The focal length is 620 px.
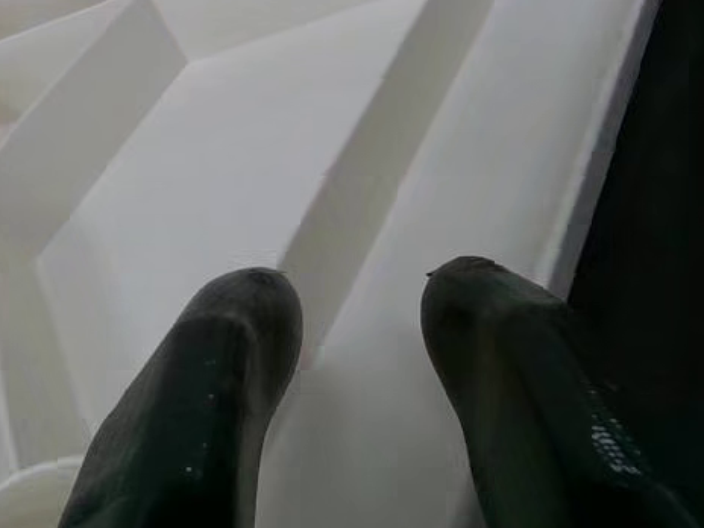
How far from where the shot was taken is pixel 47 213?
177mm

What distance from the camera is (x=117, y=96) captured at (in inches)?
7.64

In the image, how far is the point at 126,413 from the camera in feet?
0.209

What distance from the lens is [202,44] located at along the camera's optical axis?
0.204m

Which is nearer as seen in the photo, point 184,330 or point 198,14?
point 184,330

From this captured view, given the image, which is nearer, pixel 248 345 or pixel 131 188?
pixel 248 345

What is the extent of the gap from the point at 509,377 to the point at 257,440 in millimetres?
30

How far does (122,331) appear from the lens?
0.482 ft

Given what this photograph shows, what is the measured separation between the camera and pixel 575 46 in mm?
162

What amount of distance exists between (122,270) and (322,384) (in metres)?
0.071

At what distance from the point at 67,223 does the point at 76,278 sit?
0.078 ft

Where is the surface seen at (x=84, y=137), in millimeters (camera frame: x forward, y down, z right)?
(188, -40, -83)

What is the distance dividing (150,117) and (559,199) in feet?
0.429

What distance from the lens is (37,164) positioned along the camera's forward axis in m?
0.180

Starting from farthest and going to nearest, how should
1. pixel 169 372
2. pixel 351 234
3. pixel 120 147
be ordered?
pixel 120 147
pixel 351 234
pixel 169 372

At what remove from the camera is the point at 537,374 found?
0.221 ft

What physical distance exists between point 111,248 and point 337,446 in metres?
0.096

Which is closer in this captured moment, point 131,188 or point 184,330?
point 184,330

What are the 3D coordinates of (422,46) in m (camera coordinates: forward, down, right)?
(0.164, -0.057, 0.019)

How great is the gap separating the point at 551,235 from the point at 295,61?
0.102 metres

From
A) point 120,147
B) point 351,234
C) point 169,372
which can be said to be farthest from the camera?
point 120,147

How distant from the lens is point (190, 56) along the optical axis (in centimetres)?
20.6

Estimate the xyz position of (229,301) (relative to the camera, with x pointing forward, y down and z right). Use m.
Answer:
(0.080, 0.005, -0.016)
